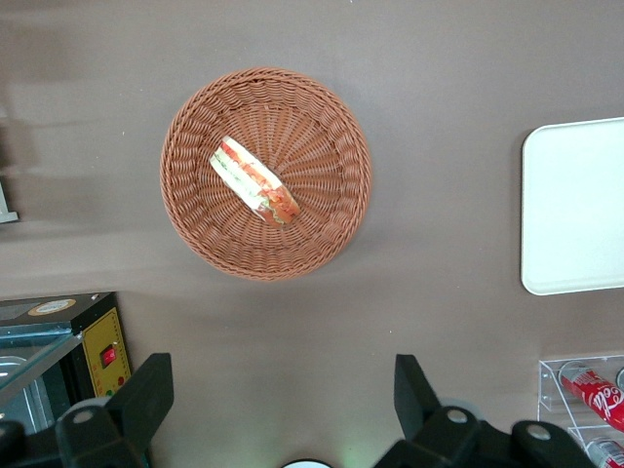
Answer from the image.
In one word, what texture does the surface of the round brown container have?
Woven
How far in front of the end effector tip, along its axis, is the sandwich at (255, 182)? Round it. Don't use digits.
Thirty-two centimetres
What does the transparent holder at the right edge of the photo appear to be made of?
It appears to be made of clear plastic.
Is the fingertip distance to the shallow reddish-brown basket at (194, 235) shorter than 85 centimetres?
Yes
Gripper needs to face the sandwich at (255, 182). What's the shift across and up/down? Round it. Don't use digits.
Left six centimetres; up seven centimetres
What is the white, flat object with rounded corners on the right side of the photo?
A white tray
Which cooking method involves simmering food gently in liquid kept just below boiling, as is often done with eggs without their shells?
Poaching
